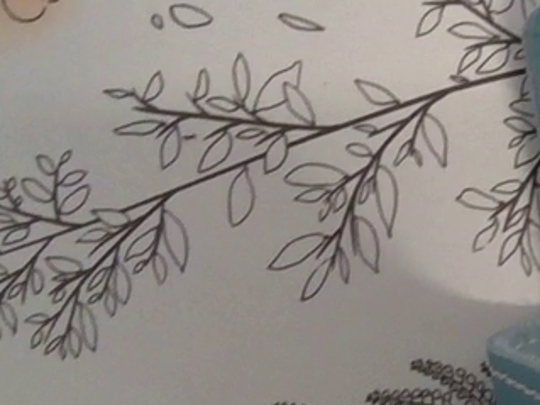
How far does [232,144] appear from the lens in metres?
0.10

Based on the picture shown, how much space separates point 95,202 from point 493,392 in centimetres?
5.7

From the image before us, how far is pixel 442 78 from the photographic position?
0.10 meters

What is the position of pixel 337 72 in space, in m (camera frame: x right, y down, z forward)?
(0.009, -0.017, 0.097)

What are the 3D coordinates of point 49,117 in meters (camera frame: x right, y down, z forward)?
(-0.027, -0.011, 0.101)

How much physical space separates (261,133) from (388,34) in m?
0.02

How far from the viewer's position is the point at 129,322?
99mm

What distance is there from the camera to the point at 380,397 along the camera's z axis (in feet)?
0.31

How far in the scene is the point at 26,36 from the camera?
0.10 metres

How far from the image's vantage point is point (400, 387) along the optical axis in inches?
3.75

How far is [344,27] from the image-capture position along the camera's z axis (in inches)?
3.81

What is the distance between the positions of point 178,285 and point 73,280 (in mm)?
13

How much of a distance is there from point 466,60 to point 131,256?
50 mm

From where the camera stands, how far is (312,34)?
0.10 metres

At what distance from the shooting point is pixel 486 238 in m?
0.09

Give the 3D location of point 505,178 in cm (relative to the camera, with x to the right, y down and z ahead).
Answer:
(3.1, -0.3, 9.4)

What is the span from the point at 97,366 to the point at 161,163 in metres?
0.03
